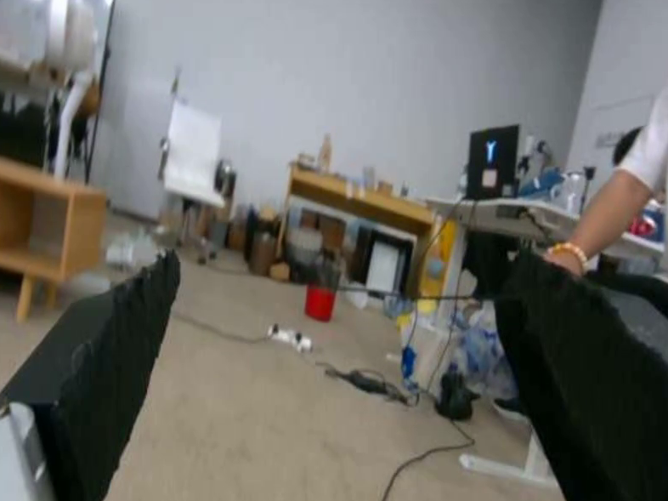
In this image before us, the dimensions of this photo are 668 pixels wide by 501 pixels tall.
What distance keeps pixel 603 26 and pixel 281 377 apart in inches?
153.40

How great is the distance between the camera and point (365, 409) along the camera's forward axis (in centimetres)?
164.5

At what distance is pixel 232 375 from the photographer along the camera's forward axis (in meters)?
1.570

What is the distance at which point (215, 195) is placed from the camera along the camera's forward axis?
10.393ft

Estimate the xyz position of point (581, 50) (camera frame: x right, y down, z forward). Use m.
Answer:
(2.951, -1.784, 5.083)

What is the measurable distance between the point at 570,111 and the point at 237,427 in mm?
5250

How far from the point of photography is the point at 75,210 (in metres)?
1.444

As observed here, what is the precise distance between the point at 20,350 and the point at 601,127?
13.596 feet

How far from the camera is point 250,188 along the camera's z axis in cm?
450.2

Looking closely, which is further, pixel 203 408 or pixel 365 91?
pixel 365 91

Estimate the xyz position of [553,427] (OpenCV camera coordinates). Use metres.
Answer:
(0.494, 0.299, 0.936)

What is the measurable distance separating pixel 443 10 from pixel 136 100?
133.63 inches

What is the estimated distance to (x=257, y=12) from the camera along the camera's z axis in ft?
14.340

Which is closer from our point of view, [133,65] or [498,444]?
[498,444]

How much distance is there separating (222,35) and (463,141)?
9.282 ft

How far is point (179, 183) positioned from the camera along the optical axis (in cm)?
310.9

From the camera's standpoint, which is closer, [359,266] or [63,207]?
[63,207]

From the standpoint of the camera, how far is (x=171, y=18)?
4229 millimetres

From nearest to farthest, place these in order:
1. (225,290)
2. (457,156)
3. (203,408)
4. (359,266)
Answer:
1. (203,408)
2. (225,290)
3. (359,266)
4. (457,156)

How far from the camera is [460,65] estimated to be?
480.6 centimetres

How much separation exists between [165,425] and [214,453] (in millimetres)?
168

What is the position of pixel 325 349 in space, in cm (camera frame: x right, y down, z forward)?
(-4.7, 39.2, 219.2)

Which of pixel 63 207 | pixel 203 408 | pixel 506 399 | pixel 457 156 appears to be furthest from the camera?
pixel 457 156
